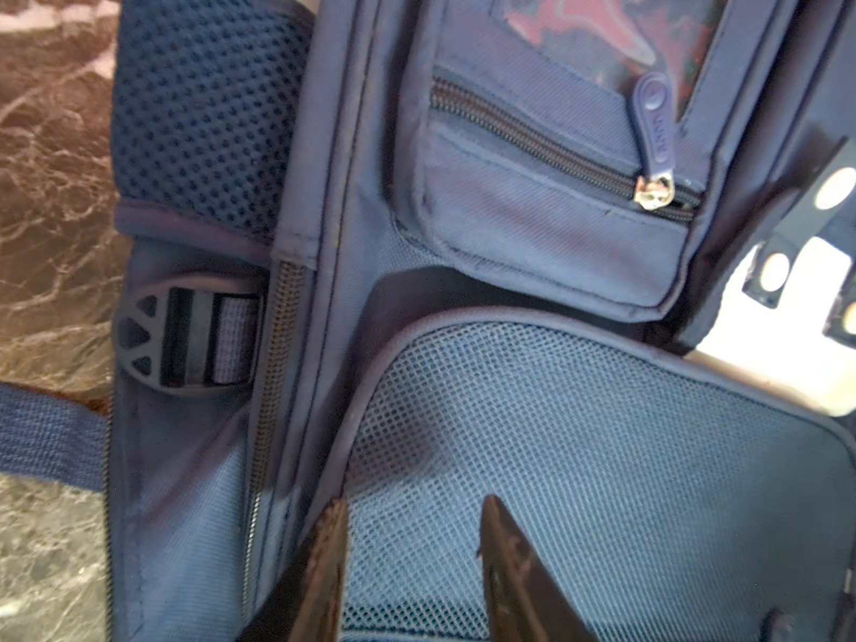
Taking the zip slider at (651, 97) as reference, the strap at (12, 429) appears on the left side in the photo.
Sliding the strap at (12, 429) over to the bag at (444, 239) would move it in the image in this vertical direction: up.
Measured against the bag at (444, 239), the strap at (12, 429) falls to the left in the image.
